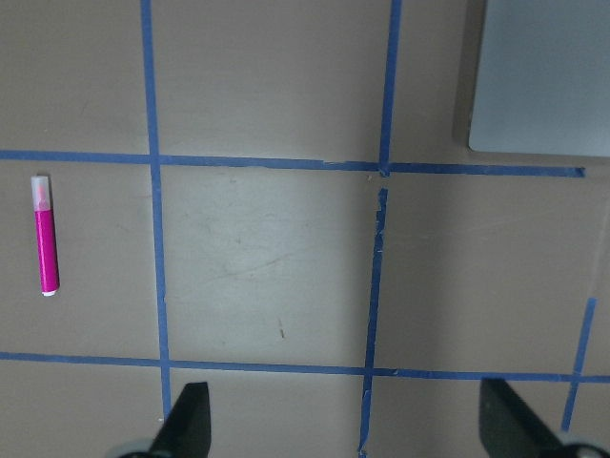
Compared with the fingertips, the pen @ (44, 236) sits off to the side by 29.4 centimeters left.
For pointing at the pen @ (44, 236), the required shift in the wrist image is up.
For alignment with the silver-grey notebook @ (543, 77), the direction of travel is right.
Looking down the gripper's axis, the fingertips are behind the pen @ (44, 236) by 31.4 centimeters.
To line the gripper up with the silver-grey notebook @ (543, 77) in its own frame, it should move 21.3 centimeters right and 17.5 centimeters up.
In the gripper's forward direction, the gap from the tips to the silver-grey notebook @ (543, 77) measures 27.8 centimeters.
